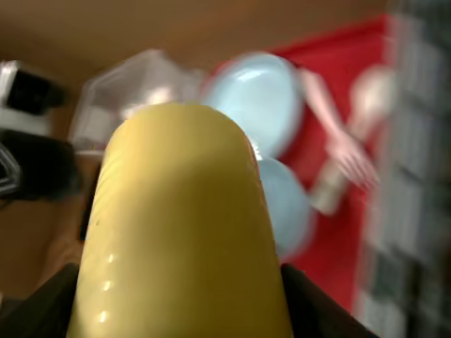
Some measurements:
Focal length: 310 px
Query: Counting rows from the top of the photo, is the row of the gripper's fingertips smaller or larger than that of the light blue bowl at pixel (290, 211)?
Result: larger
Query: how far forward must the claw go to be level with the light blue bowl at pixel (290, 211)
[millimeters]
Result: 184 mm
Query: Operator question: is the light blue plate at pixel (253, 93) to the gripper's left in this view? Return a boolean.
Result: false
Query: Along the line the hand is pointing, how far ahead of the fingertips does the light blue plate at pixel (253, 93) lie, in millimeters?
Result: 374 mm
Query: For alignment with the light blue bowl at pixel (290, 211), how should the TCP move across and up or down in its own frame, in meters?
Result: right by 0.106 m and down by 0.092 m
